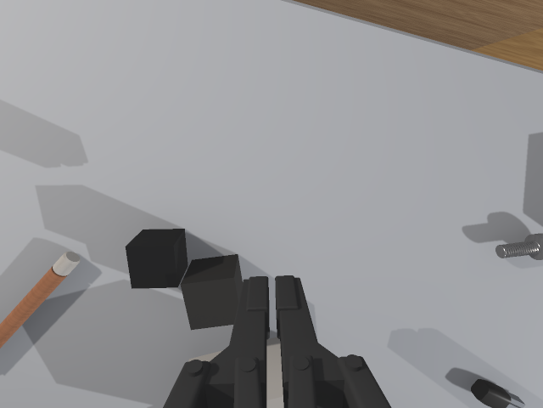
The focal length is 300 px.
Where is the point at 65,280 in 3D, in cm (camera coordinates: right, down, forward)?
(-12.3, 4.5, 18.1)

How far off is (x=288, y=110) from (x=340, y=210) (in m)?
0.064

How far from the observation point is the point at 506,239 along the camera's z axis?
0.185 metres

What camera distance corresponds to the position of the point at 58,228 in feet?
0.565

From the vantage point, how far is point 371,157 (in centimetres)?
16.8

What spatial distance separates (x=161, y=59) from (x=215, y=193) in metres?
0.072

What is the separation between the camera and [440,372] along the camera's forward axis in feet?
0.694

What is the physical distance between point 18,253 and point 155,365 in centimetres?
10.8

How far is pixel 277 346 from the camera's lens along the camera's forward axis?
19.0 centimetres

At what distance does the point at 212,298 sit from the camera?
15.7 cm

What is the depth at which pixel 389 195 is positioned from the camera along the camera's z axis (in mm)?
174

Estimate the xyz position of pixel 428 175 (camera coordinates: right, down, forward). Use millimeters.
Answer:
(89, -16, 172)

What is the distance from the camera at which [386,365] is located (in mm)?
208

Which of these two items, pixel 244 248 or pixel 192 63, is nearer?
pixel 192 63

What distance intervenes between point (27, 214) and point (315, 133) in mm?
165

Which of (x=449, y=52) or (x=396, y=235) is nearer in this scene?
(x=449, y=52)
